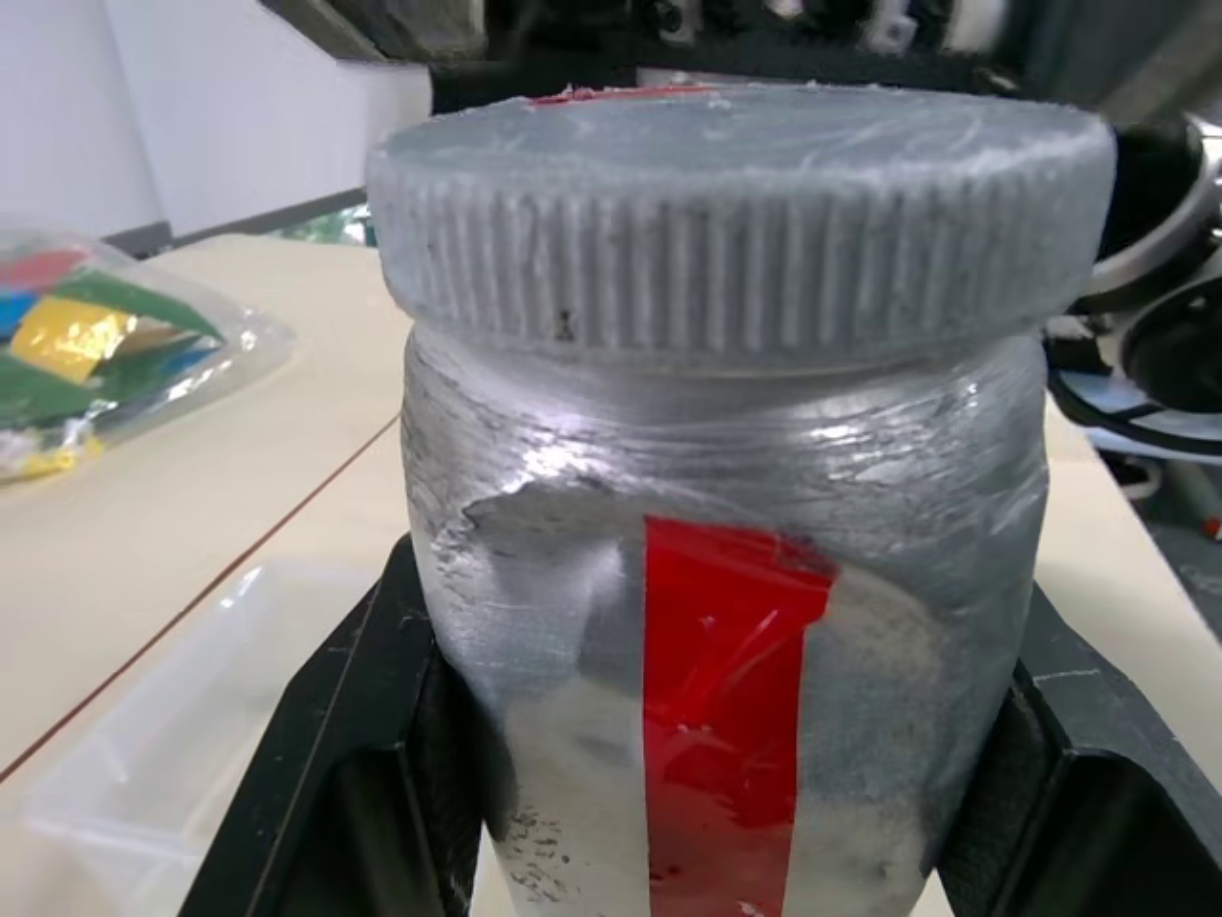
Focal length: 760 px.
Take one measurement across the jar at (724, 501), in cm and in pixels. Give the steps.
Actual size: about 5.0 cm
Endpoints: (409, 501), (1043, 501)
Size in the image = 1043 - 409 = 634 px
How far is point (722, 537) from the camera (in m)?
0.05
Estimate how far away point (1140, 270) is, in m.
0.23
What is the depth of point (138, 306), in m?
0.40
